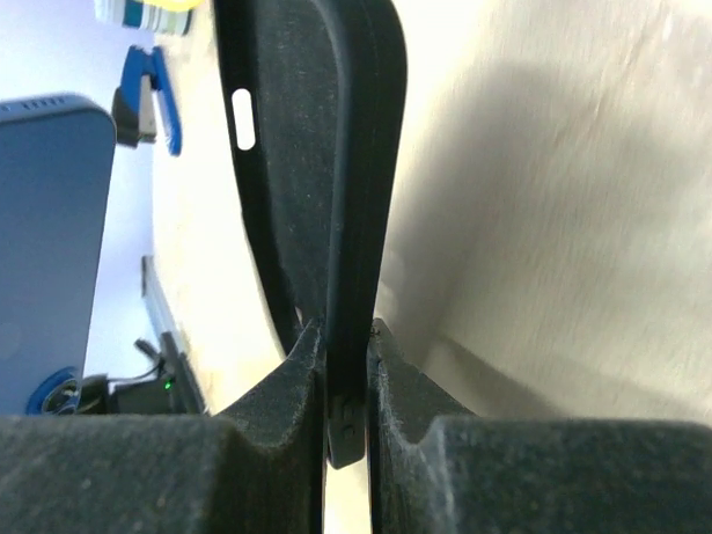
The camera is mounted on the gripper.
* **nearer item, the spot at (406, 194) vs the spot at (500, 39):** The spot at (500, 39)
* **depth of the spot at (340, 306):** 0.110 m
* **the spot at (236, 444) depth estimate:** 0.039 m
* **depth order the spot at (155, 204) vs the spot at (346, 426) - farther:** The spot at (155, 204)
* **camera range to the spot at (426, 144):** 0.160 m
